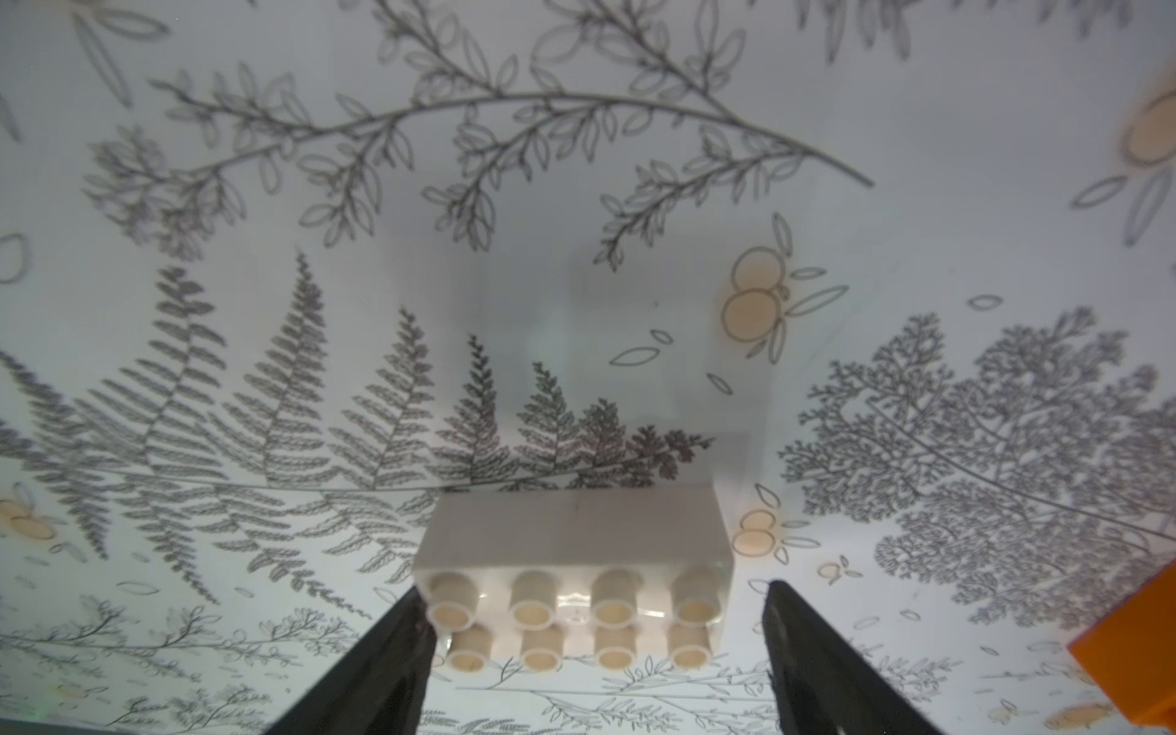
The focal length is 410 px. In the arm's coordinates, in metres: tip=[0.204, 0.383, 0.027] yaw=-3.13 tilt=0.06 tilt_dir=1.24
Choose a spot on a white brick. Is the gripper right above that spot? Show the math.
White brick: pixel (572, 548)
Where the gripper would land: (596, 604)
Gap right in the picture ≈ -0.005 m
Gap up in the picture ≈ 0.022 m
Picture right, in the arm's axes = (cos(yaw), sin(yaw)) = (cos(-3.13), sin(-3.13)) = (-1.000, -0.012)
Picture up, in the arm's axes = (-sin(yaw), cos(yaw)) = (0.012, -1.000)
Move = gap right * picture right + gap up * picture up = -0.005 * (-1.000, -0.012) + 0.022 * (0.012, -1.000) = (0.005, -0.022) m
Goal = tip + move = (0.204, 0.383) + (0.005, -0.022) = (0.209, 0.361) m
Length of the move = sqrt(0.005^2 + (-0.022)^2) = 0.023 m
Lined up (within 0.02 m)? 0.023 >= 0.02, so no
